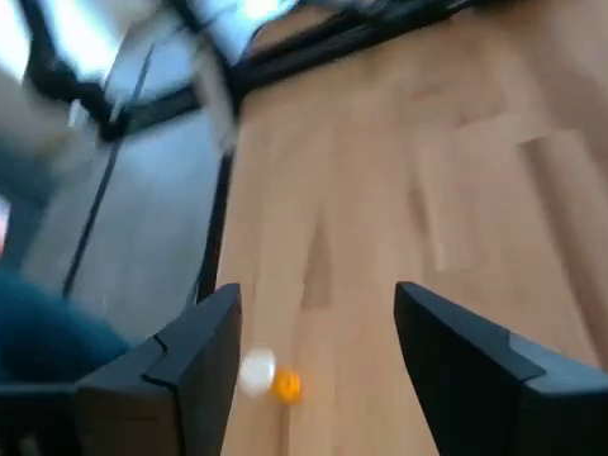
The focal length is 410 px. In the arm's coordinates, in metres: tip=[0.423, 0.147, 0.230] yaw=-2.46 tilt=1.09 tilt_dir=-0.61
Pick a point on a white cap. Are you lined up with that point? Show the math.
White cap: pixel (256, 374)
Where the gripper would land if lowered vertically: (463, 445)
Error right in the picture ≈ -0.123 m
Error up in the picture ≈ 0.047 m
Picture right, in the arm's axes = (cos(yaw), sin(yaw)) = (cos(-2.46), sin(-2.46)) = (-0.777, -0.630)
Picture up, in the arm's axes = (-sin(yaw), cos(yaw)) = (0.630, -0.777)
Move = error right · picture right + error up · picture up = -0.123 · (-0.777, -0.630) + 0.047 · (0.630, -0.777) = (0.125, 0.041) m
New position = tip + move = (0.423, 0.147) + (0.125, 0.041) = (0.548, 0.188) m
Length of the move = √(0.125² + 0.041²) = 0.132 m
Lined up (within 0.02 m)? 0.132 ≥ 0.02, so no
